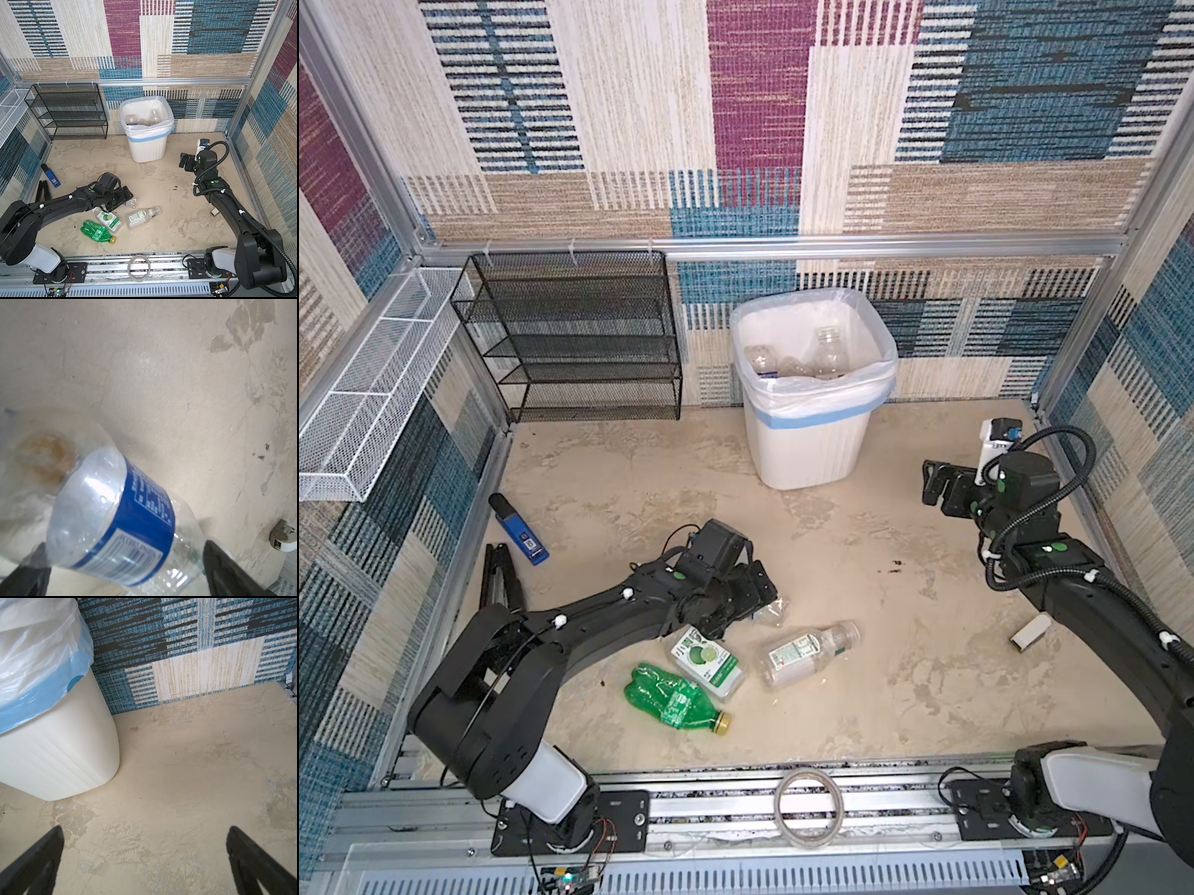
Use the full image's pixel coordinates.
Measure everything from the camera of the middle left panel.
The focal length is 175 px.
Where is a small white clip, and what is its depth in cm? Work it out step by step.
Pixel: (290, 539)
Edges: (282, 551), (295, 529)
Apparent span = √((295 - 282)² + (551 - 529)²) = 26 px
Actual span ≈ 5.4 cm
Depth = focal length × actual span / apparent span = 175 × 5.4 / 26 = 36.3 cm
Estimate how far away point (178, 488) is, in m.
0.17
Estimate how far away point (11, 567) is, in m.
0.11
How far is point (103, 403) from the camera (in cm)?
11.5
